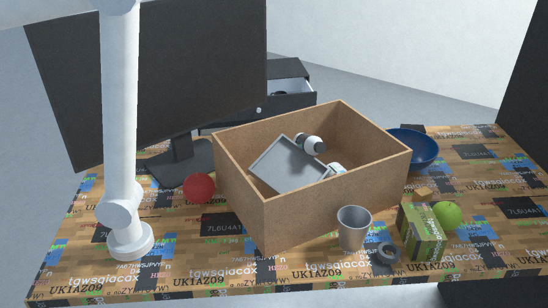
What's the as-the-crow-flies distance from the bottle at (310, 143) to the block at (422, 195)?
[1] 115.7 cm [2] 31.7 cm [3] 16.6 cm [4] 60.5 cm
[2]
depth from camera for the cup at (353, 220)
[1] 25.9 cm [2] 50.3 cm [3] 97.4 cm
[3]
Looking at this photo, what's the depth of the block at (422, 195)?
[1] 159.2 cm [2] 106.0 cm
[2]
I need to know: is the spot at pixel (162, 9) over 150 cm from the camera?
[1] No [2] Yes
[1]
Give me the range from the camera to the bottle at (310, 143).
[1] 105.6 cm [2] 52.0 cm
[1]
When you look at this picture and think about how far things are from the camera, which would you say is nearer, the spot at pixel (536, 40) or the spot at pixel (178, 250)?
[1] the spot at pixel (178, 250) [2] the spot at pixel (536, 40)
[1]
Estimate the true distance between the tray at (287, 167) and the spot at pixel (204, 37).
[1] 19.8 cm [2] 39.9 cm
[2]
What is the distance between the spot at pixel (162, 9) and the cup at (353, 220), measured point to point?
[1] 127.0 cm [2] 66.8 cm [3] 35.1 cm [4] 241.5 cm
[2]
